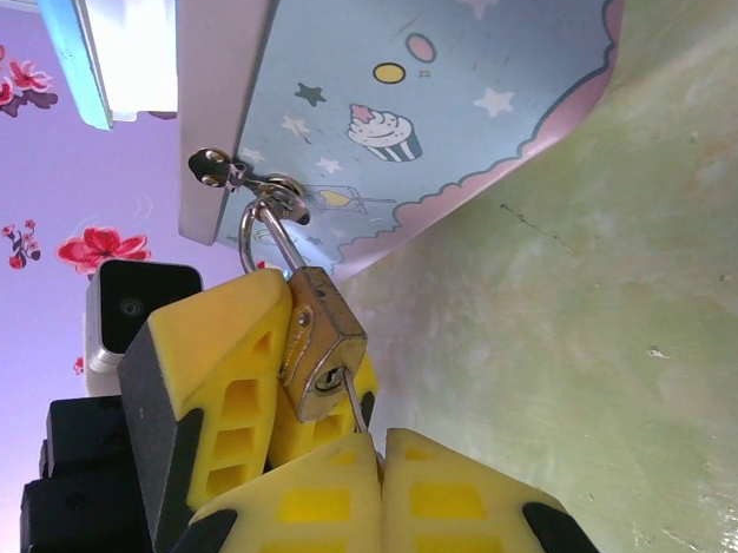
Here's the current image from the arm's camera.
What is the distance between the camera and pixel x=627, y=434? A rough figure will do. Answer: roughly 0.13 metres
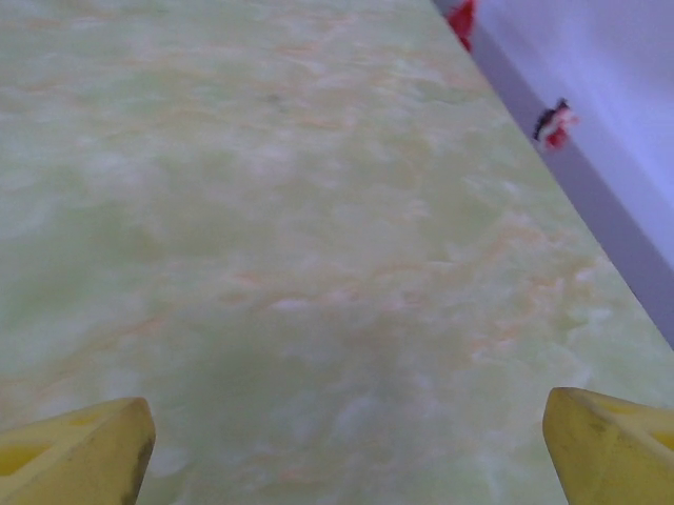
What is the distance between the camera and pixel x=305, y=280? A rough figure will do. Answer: roughly 0.20 metres
